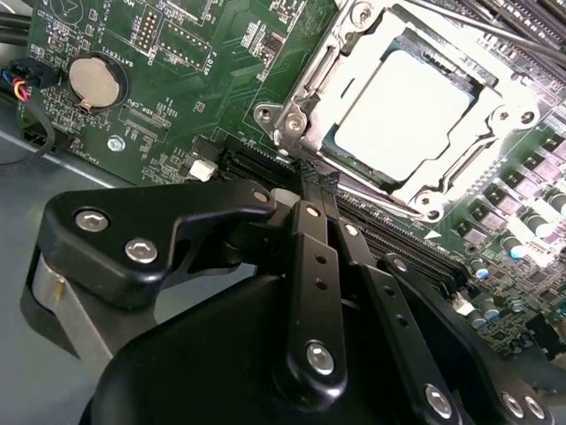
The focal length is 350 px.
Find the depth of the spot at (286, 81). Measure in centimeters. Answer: Roughly 14.2 cm.
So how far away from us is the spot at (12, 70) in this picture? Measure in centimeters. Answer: Roughly 13.0 cm.
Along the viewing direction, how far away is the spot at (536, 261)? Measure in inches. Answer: Roughly 7.2 in.
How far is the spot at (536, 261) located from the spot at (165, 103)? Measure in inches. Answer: Roughly 7.9 in.
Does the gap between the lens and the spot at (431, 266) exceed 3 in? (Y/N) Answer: Y.
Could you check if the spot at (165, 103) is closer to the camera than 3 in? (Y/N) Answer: N.
